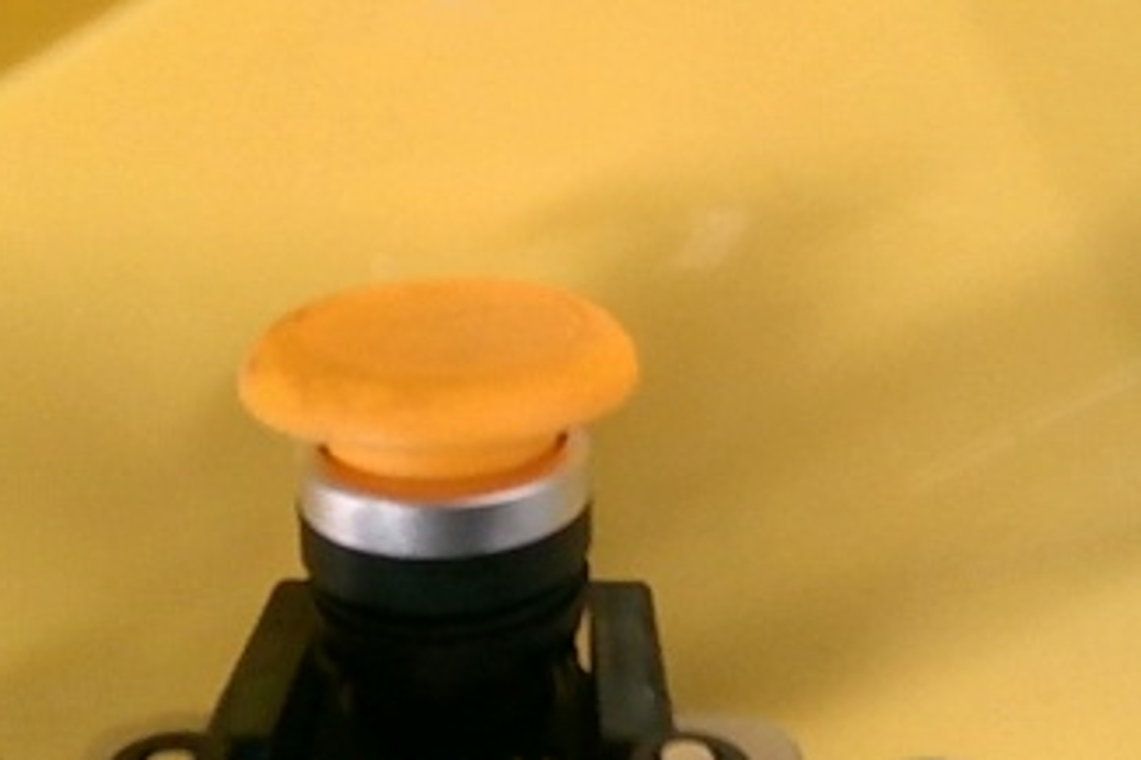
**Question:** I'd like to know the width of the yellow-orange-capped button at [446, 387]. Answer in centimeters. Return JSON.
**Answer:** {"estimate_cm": 3.8}

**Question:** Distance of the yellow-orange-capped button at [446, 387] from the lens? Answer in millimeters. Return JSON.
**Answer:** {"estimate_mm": 127}

